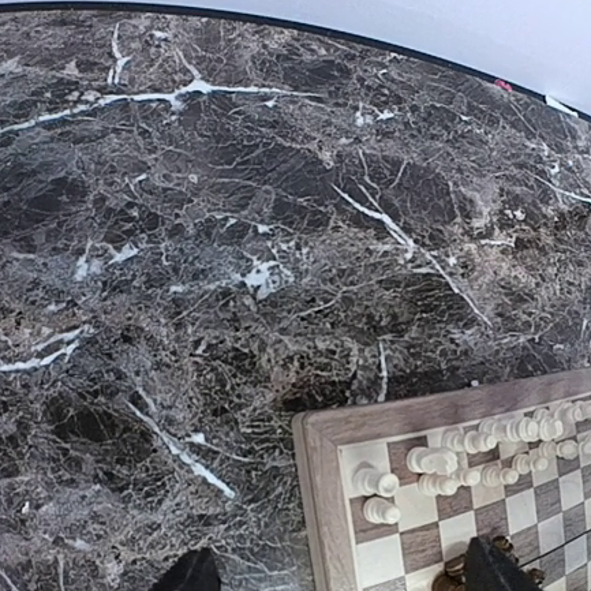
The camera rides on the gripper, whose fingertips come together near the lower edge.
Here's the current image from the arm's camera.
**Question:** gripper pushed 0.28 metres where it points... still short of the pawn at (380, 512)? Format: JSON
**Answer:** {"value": false}

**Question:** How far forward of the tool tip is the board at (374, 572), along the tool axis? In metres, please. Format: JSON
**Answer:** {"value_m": 0.115}

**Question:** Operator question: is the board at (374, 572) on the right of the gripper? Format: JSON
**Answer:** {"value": true}

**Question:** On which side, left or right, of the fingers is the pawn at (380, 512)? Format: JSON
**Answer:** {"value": "right"}

